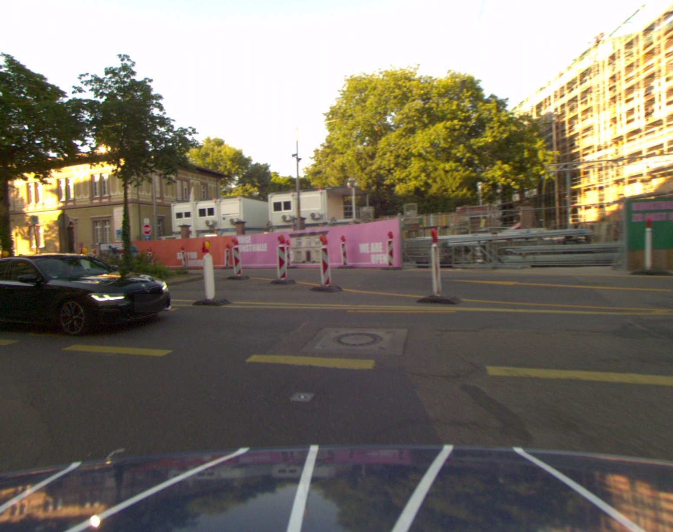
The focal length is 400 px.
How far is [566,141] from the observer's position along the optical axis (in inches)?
1905

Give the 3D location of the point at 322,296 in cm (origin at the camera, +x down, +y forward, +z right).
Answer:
(81, 1061, -42)

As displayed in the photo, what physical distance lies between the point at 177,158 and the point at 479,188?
27.6m

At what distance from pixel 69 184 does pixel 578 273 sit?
139 ft

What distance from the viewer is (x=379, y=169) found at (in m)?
40.8

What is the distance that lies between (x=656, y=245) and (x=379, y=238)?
8936 millimetres

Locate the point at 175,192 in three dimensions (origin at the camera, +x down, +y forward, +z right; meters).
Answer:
(-7.76, 40.44, -17.00)

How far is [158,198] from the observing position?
38.0 metres

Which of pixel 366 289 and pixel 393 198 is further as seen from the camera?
pixel 393 198

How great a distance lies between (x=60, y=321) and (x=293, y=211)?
26.4m

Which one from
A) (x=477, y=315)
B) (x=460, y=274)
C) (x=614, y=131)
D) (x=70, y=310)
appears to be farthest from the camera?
(x=614, y=131)

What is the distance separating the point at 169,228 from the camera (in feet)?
130

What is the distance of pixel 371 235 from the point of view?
17.4 meters

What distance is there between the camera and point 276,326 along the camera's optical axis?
738 cm

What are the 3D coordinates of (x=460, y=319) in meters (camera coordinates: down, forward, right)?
(0.92, 7.10, 2.13)

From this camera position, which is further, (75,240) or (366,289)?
(75,240)

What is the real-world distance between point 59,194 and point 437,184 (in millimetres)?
37695

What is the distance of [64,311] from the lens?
6.59 m

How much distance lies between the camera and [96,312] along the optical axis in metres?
6.41

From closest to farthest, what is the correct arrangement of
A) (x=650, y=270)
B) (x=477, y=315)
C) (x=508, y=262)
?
(x=477, y=315) < (x=650, y=270) < (x=508, y=262)

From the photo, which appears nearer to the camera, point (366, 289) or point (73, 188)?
point (366, 289)

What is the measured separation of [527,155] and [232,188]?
4461cm

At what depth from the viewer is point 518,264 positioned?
14.4 m
